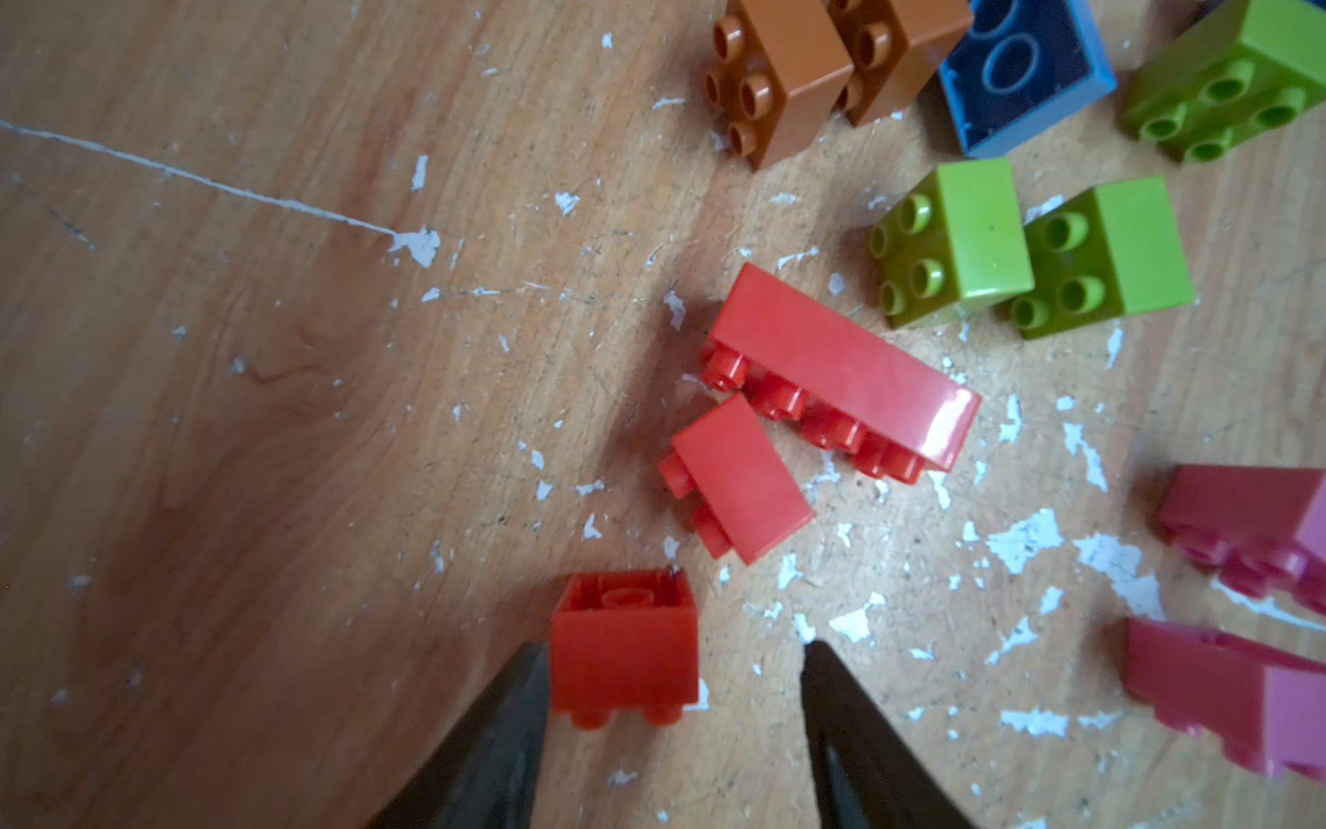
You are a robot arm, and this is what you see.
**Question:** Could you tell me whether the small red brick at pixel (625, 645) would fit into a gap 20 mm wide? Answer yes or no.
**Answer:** no

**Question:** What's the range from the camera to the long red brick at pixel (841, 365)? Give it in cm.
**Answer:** The long red brick at pixel (841, 365) sits about 11.0 cm away.

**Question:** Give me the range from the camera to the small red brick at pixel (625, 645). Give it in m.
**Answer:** Somewhere near 0.099 m.

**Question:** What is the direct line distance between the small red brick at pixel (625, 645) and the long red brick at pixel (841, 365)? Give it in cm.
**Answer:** About 7.7 cm.

